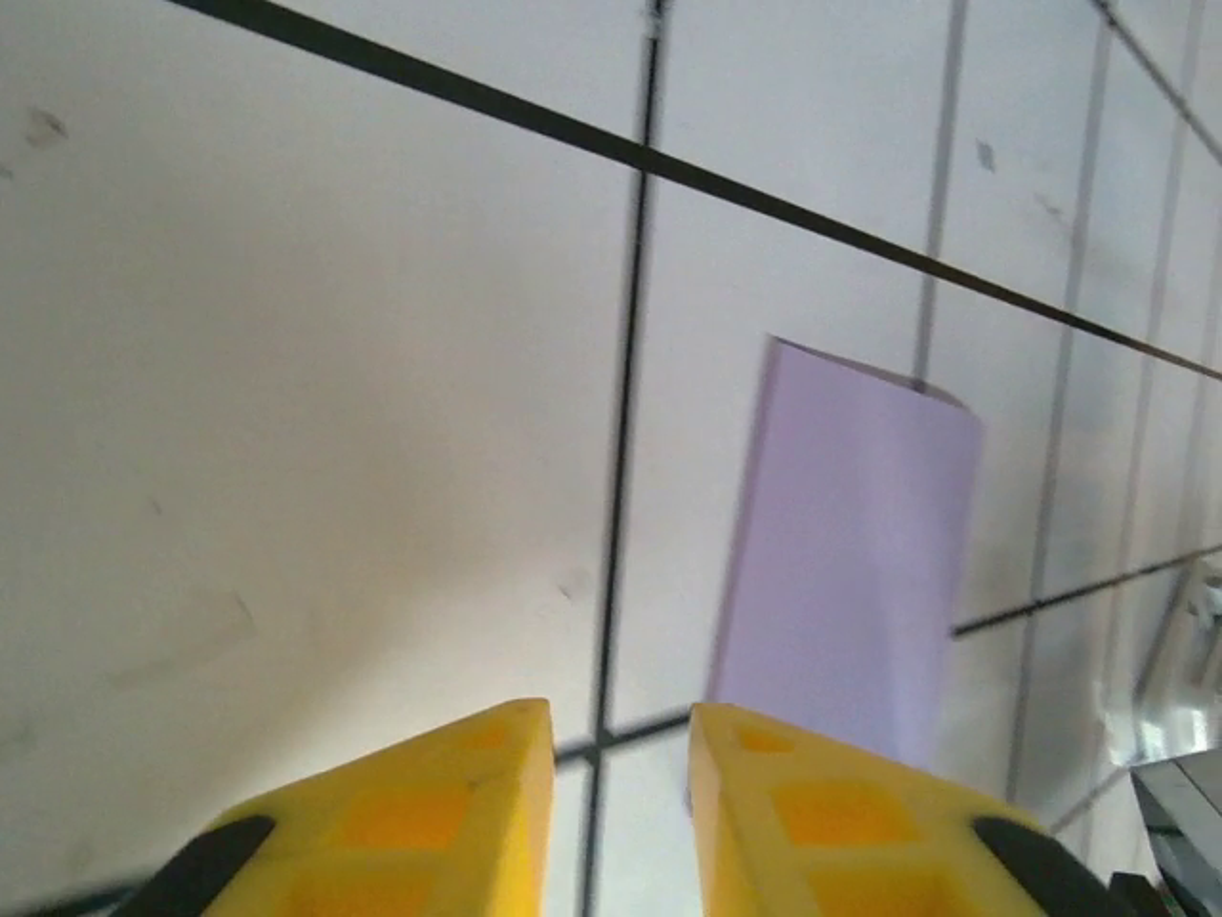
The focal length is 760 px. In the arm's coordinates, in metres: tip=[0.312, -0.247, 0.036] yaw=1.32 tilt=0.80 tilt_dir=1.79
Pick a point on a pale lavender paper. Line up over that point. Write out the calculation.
Pale lavender paper: at (850, 545)
Going straight down, the gripper lands at: (490, 670)
Offset right in the image: about 0.100 m
Offset up in the image: about 0.004 m
Image right, in the arm's axes = (cos(yaw), sin(yaw)) = (cos(1.32), sin(1.32)) = (0.248, 0.969)
Image up, in the arm's axes = (-sin(yaw), cos(yaw)) = (-0.969, 0.248)
Move = offset right * image right + offset up * image up = 0.100 * (0.248, 0.969) + 0.004 * (-0.969, 0.248) = (0.021, 0.098) m
Goal = tip + move = (0.312, -0.247) + (0.021, 0.098) = (0.333, -0.149) m
Distance to move = sqrt(0.021^2 + 0.098^2) = 0.100 m
Already lined up (within 0.02 m)? 0.100 >= 0.02, so no
